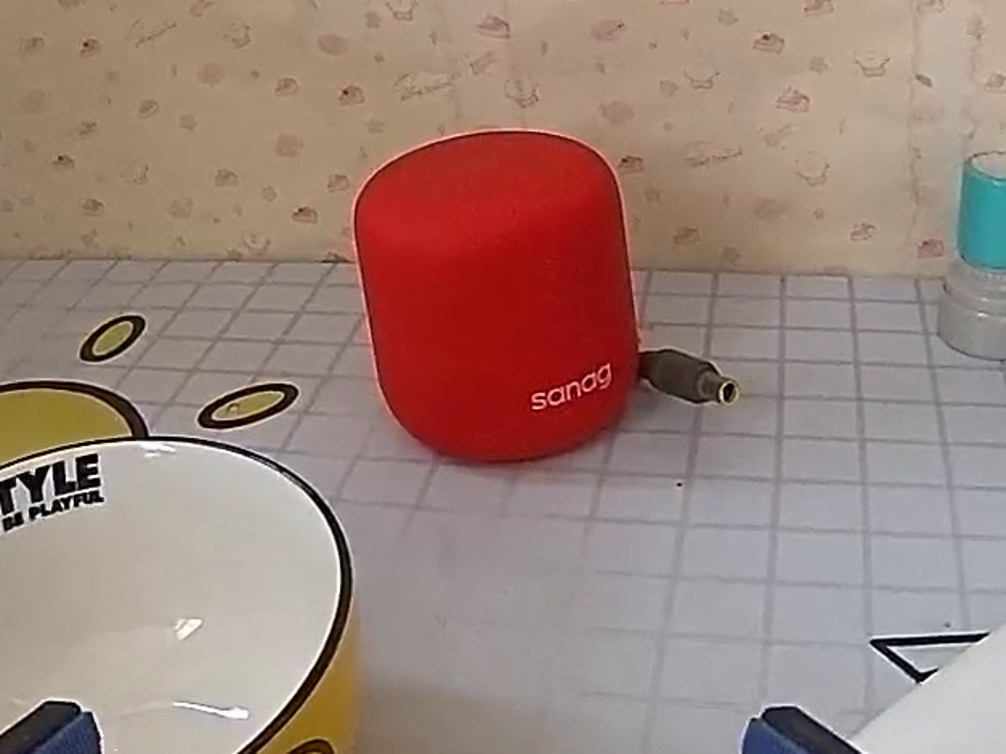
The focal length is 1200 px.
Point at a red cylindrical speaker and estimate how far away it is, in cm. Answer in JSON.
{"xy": [503, 295], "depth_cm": 32.4}
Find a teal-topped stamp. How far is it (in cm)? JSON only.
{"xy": [998, 257], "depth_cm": 35.7}
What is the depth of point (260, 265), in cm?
49.2
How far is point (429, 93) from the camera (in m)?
0.433
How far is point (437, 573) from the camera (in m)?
0.325
